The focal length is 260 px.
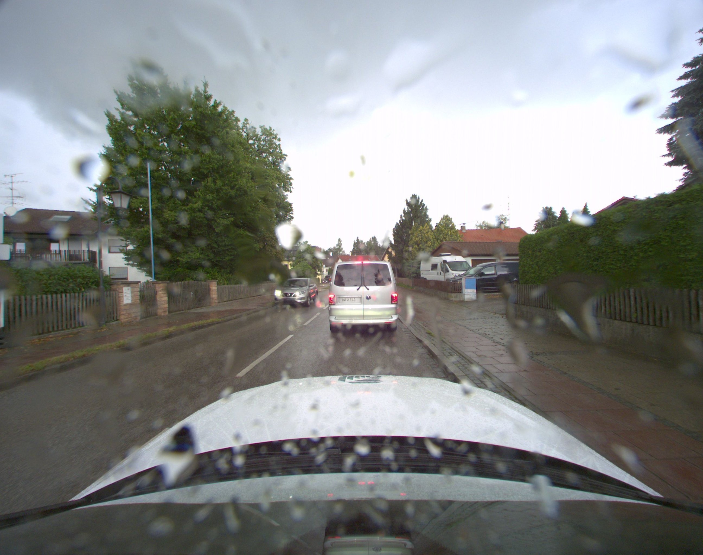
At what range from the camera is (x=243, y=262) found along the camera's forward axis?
1860cm

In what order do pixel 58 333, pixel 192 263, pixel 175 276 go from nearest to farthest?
pixel 58 333
pixel 192 263
pixel 175 276

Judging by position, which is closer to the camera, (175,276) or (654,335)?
(654,335)

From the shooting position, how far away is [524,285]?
24.4 feet

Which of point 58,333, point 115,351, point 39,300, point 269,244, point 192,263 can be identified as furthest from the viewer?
point 269,244

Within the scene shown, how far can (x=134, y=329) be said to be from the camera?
8028mm

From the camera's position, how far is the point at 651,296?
4.14 meters

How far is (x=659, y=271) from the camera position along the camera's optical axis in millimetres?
4074

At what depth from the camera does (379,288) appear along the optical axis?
6661 mm

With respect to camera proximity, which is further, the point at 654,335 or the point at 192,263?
the point at 192,263

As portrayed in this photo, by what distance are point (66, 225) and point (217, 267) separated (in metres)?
22.9

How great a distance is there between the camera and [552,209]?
55344mm

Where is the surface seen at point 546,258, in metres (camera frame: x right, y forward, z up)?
(4.87, 6.74, 0.45)

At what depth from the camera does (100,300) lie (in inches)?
323

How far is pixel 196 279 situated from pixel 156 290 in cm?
348

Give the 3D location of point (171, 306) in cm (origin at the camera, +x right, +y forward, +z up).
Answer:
(-821, 1164, -132)

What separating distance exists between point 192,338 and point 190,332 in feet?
2.79

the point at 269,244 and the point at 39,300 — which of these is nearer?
the point at 39,300

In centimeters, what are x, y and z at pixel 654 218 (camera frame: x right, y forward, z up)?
(463, 409, 88)

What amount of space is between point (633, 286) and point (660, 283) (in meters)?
0.42

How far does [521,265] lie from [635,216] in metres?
3.87

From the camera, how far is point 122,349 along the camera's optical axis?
223 inches

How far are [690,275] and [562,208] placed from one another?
62.8 m
